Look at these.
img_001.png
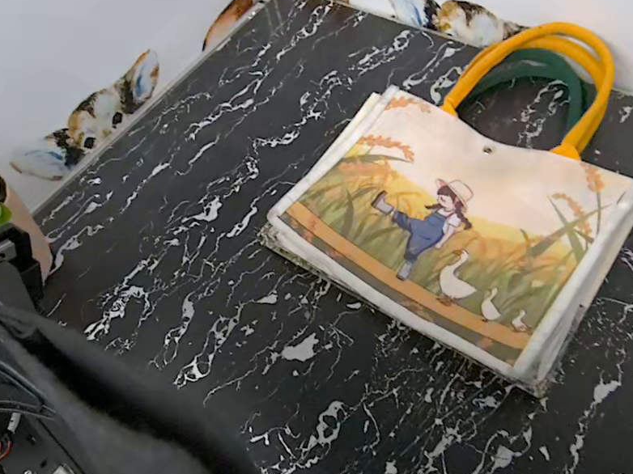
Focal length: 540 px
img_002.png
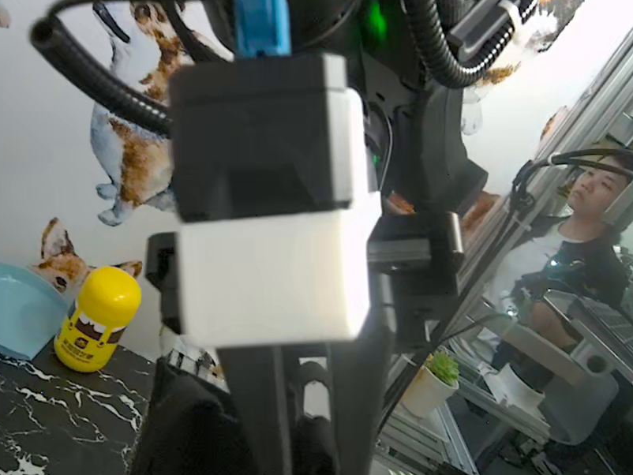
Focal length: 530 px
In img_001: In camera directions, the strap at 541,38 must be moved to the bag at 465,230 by 5.0 inches to the left, 9.2 inches down and 3.6 inches back.
